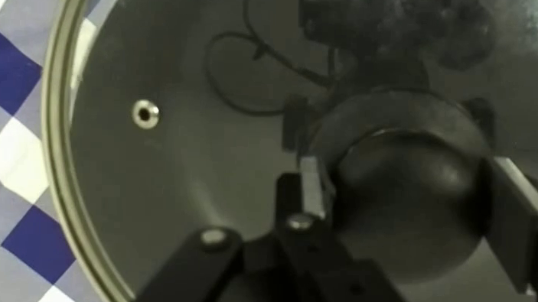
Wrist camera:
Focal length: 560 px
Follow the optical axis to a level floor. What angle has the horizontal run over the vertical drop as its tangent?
about 20°
